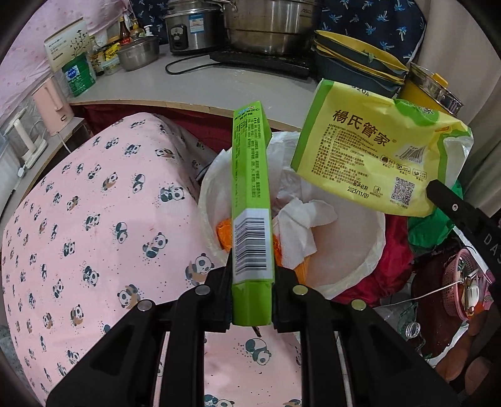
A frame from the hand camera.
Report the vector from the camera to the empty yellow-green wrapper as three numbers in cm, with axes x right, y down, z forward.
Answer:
9.9, -3.8, 13.5
